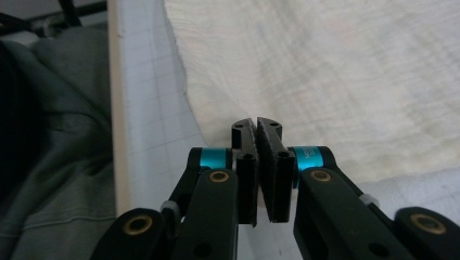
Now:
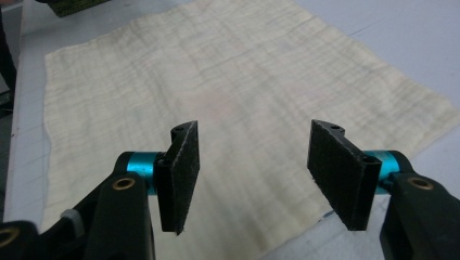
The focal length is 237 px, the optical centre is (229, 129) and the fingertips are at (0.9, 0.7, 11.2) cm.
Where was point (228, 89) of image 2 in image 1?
[355, 21]
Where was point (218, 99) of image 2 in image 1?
[345, 29]
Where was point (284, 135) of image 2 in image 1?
[428, 76]
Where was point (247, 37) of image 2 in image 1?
out of view
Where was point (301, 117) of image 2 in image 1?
[449, 60]
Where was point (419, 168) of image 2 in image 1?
out of view
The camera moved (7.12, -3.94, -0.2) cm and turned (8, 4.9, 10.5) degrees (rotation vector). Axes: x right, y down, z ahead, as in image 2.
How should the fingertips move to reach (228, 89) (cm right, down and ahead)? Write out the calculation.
Same point in image 1: (355, 21)
Lens distortion: small
Corrected for the turn = (355, 21) rotated by (-8, -4.9, -10.5) degrees = (307, 45)
Shift in x = 307 - 228 = 79 px
Pixels from centre = 307 - 229 = 78 px
Depth = (focal length * move right - pixels from centre * move ahead) / shift = (237 * 7.12 - 78 * (-0.2)) / 79 = (1687.44 - (-15.6)) / 79 = 1703.04 / 79 = 21.6 cm
Right of the camera = (x - centre x) * depth / focal length = (228 - 229) * 21.6 / 237 = -0.1 cm
Down from the camera = (y - centre y) * depth / focal length = (89 - 129) * 21.6 / 237 = -3.6 cm
Offset = (right, down, depth) - fingertips = (-0.1, -3.6, 21.6) - (0.9, 0.7, 11.2) = (-1.0, -4.3, 10.4) cm
Between the fingers? no
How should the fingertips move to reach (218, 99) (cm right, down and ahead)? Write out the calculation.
Same point in image 1: (345, 29)
Lens distortion: small
Corrected for the turn = (345, 29) rotated by (-8, -4.9, -10.5) degrees = (300, 53)
Shift in x = 300 - 218 = 82 px
Pixels from centre = 300 - 229 = 71 px
Depth = (focal length * move right - pixels from centre * move ahead) / shift = (237 * 7.12 - 71 * (-0.2)) / 82 = (1687.44 - (-14.2)) / 82 = 1701.64 / 82 = 20.8 cm
Right of the camera = (x - centre x) * depth / focal length = (218 - 229) * 20.8 / 237 = -1.0 cm
Down from the camera = (y - centre y) * depth / focal length = (99 - 129) * 20.8 / 237 = -2.6 cm
Offset = (right, down, depth) - fingertips = (-1.0, -2.6, 20.8) - (0.9, 0.7, 11.2) = (-1.9, -3.3, 9.6) cm
Between the fingers? no
